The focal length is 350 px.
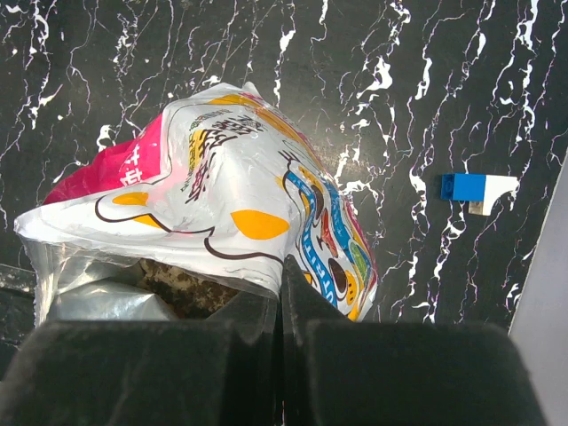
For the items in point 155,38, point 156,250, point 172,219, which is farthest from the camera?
point 155,38

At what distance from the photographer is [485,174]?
44.3 centimetres

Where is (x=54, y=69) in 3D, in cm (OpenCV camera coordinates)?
(-27.7, -17.7, 41.4)

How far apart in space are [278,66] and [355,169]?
15.8 centimetres

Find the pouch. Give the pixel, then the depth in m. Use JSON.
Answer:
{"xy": [240, 191], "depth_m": 0.146}

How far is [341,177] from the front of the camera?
43.7cm

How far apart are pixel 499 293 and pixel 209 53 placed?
1.583 feet

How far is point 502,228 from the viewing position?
17.73 inches

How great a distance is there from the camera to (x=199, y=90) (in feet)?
1.384

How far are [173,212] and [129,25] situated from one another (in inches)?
14.78

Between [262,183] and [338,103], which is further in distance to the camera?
[338,103]

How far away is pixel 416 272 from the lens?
45.2cm

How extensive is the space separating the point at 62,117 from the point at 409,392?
499 mm

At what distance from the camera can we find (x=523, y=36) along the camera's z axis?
429 millimetres

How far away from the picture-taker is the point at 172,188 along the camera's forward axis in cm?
16.5

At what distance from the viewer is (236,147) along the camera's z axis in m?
0.172

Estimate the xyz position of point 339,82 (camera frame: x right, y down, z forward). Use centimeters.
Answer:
(6.8, -16.5, 42.7)

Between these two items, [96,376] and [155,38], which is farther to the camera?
[155,38]
